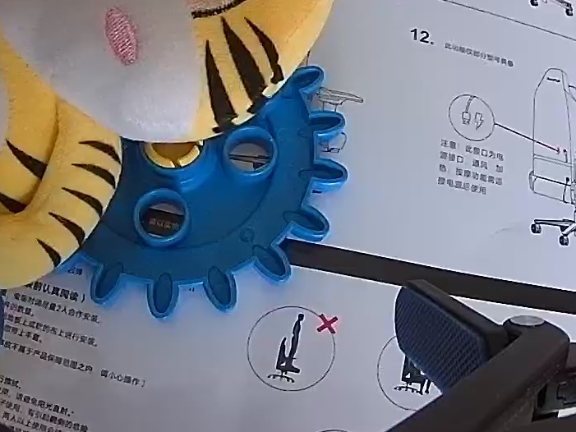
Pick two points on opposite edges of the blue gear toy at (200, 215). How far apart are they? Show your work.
Physical size ≈ 9.5 cm
Endpoints: (87, 262), (333, 161)
Size in the image = √((333 - 87)² + (262 - 161)²) = 266 px
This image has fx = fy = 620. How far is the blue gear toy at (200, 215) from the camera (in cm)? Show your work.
Distance from the camera = focal length · physical size / size in the image = 620 · 9.5 / 266 = 22.1 cm
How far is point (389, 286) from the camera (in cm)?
21.5
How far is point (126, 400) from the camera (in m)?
0.198
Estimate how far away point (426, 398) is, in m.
0.197
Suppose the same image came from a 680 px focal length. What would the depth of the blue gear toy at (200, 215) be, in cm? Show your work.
Distance from the camera = focal length · physical size / size in the image = 680 · 9.5 / 266 = 24.3 cm
